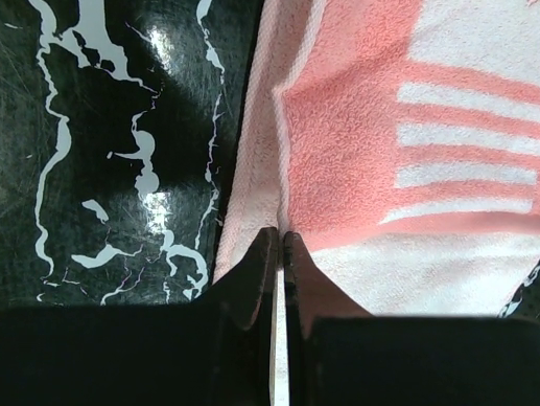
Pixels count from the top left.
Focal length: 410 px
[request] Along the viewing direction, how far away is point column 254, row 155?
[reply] Roughly 16.2 centimetres.
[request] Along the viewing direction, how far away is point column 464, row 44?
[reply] Roughly 17.0 centimetres.
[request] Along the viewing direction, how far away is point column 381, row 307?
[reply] Roughly 24.3 centimetres.
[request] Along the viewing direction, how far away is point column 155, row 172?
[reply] Roughly 15.0 centimetres.
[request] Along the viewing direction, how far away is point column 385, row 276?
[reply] Roughly 23.0 centimetres.
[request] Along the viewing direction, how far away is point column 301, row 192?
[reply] Roughly 17.1 centimetres.
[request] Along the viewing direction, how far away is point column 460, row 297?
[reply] It's 27.7 centimetres away.
